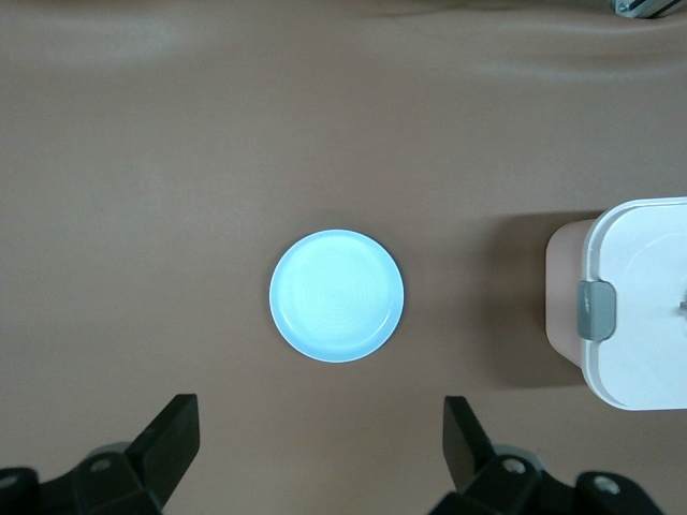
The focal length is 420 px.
Distance of the surface at 399,65 from camera < 790 millimeters?
1) No 2) Yes
2
The surface at 398,166 — depth?
1) 994 millimeters 2) 584 millimeters
2
Distance, the surface at 399,65 to the surface at 444,323?
1) 368 millimeters 2) 230 millimeters 3) 144 millimeters
1
what depth is the surface at 427,112 at
1) 579 millimeters 2) 272 millimeters
1
